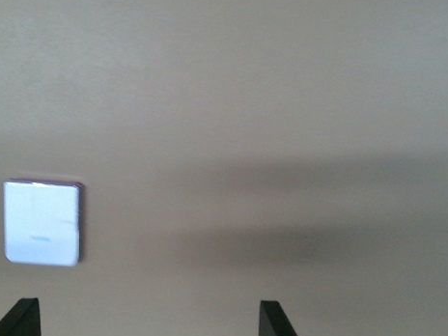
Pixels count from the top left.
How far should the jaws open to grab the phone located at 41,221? Approx. 7.8 cm.
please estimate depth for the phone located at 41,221 Approx. 37.5 cm.
